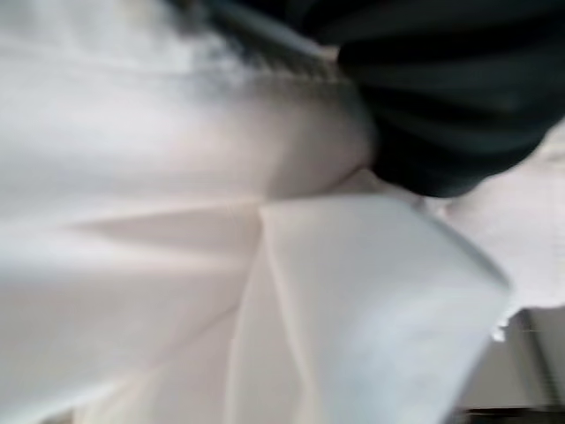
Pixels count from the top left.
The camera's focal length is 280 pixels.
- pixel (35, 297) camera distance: 8.1 centimetres
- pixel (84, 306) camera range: 8.8 centimetres
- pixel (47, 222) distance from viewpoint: 7.5 centimetres
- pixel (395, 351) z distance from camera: 6.9 centimetres
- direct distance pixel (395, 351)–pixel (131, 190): 8.2 centimetres
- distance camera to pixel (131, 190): 7.7 centimetres
